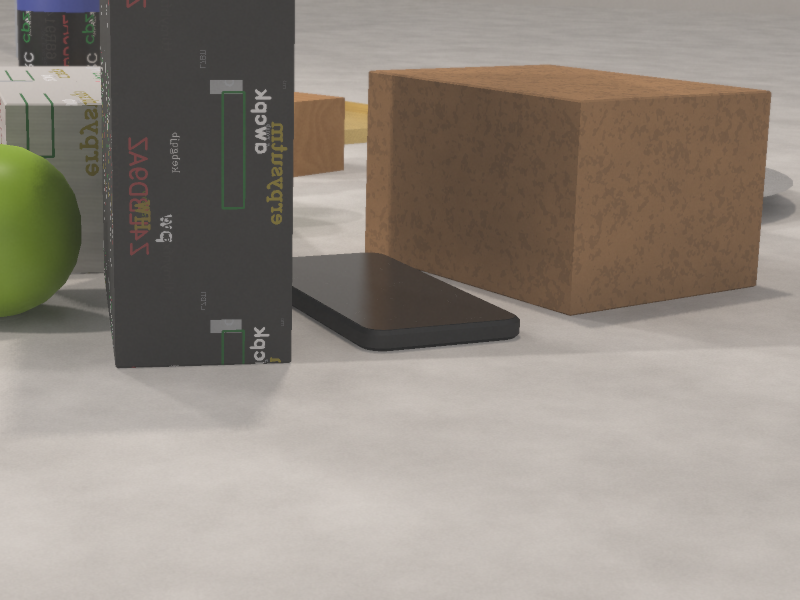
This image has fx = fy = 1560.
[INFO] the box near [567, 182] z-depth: 63.8 centimeters
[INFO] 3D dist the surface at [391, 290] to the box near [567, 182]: 8.5 centimeters
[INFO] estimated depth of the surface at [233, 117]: 54.0 centimeters
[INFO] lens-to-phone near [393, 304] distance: 62.4 centimeters
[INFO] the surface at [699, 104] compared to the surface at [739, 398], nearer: the surface at [739, 398]
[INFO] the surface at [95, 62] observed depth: 108.4 centimeters
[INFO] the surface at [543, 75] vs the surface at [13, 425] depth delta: 25.4 centimeters
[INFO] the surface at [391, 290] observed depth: 64.8 centimeters
